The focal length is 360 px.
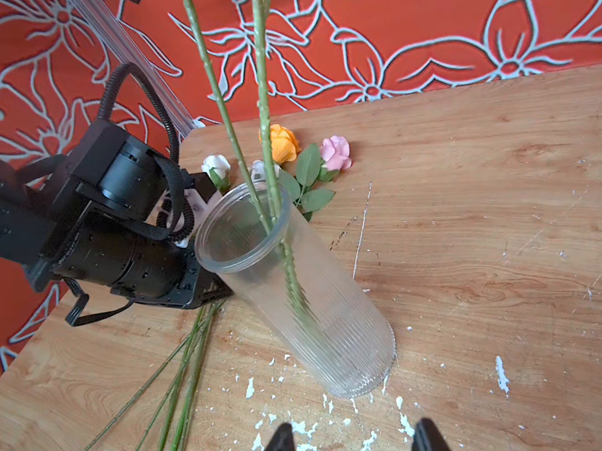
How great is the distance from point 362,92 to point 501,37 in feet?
0.815

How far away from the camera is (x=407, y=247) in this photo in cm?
40.1

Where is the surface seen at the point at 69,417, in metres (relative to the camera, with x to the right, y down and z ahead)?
(-0.292, 0.232, 0.504)

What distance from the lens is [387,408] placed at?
1.010ft

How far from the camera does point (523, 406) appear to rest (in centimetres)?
25.4

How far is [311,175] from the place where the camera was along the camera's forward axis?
0.506 m

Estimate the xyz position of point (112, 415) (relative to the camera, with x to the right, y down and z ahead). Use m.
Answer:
(-0.223, 0.218, 0.468)

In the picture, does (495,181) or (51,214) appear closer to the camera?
(51,214)

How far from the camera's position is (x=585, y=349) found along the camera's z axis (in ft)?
0.831

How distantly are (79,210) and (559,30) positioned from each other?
589mm

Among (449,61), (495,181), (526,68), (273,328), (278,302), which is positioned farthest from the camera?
(449,61)

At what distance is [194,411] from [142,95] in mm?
701

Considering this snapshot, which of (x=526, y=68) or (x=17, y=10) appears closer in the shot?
(x=526, y=68)

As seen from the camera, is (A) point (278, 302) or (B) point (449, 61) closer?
(A) point (278, 302)

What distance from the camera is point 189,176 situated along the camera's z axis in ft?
1.435

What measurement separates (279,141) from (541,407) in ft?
1.580

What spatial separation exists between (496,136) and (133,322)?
568mm

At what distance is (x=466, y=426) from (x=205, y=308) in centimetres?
35.2

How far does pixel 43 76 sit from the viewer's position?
0.737 meters

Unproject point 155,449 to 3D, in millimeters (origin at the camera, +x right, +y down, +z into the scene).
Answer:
(-152, 226, 407)

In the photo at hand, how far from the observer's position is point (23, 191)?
0.300m

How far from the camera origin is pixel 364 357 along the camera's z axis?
0.299m

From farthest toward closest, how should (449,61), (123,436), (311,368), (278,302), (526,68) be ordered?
(449,61) → (526,68) → (123,436) → (311,368) → (278,302)
